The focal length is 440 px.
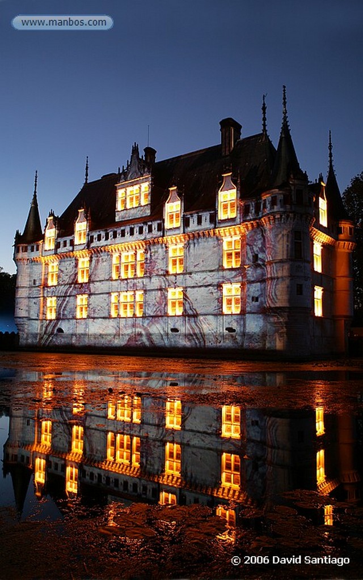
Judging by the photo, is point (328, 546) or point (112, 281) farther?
point (112, 281)

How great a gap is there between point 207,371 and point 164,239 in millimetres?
18165

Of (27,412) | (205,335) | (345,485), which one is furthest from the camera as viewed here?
(205,335)

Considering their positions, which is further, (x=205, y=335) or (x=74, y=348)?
(x=74, y=348)

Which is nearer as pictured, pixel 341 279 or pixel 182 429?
pixel 182 429

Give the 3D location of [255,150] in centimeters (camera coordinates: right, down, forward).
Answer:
(580, -1095, 3462)

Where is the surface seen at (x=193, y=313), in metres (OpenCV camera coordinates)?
(0.90, 1.73, 32.56)

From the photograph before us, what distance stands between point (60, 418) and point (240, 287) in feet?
81.0

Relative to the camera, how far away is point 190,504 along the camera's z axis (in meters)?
3.55

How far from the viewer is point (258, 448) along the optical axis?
5.33 m

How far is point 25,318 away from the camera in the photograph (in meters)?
44.7

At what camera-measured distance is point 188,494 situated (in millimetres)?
3816

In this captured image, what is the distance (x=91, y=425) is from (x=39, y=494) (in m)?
2.84

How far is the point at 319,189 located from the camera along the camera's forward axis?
33094 mm

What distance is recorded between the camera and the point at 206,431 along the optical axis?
20.3ft

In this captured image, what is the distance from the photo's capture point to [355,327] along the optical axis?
5119 centimetres

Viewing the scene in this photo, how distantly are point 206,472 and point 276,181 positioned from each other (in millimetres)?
27569

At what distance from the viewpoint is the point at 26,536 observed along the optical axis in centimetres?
285

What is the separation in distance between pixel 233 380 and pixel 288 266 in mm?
15859

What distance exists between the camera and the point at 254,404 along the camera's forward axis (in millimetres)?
8516

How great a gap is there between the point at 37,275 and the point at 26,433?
4071 cm

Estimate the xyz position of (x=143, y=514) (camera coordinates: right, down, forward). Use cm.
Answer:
(-28, 167, 330)

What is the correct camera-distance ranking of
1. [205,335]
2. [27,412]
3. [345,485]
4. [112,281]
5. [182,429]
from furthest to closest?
[112,281] → [205,335] → [27,412] → [182,429] → [345,485]
